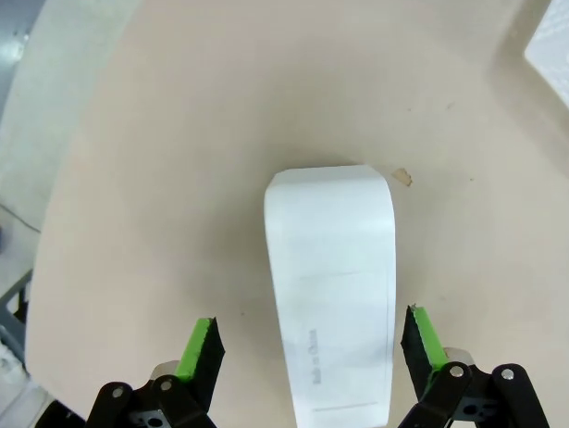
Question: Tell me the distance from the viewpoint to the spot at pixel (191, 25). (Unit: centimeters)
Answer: Around 16.5cm.

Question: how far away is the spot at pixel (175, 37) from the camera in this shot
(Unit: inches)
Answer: Around 6.6in.

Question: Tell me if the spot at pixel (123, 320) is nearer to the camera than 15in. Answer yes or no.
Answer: Yes.

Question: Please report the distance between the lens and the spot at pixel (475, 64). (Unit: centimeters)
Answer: Around 15.7cm.

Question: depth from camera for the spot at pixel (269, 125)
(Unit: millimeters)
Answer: Around 177mm.

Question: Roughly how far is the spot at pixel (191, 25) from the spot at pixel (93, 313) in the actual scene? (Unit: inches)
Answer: Around 8.4in.

